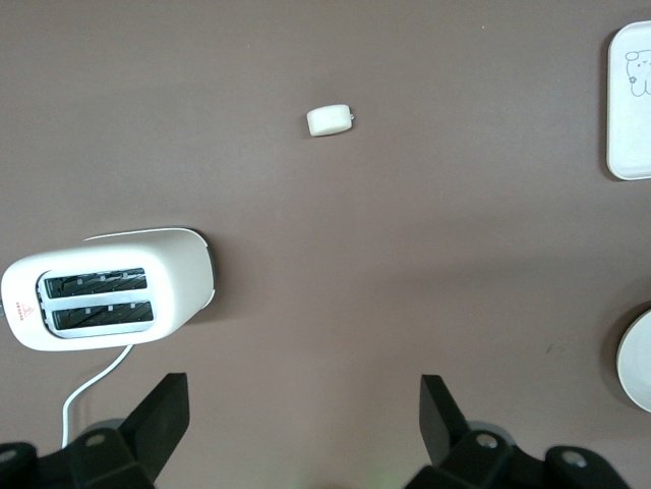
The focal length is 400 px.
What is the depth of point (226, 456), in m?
0.69
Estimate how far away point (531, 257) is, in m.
0.62
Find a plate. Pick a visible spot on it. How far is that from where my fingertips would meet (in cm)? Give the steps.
Where the fingertips would meet: at (303, 398), depth: about 16.4 cm
Plate: at (629, 55), depth: about 55.9 cm
Forward = object depth - fingertip depth = 55.9 - 16.4 = 39.5 cm
Right of the fingertips: about 43.9 cm
Down from the fingertips: about -33.8 cm
Total distance = sqrt(forward^2 + right^2 + down^2) = sqrt(39.5^2 + 43.9^2 + (-33.8)^2) = 68.0 cm
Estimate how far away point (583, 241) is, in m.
0.61
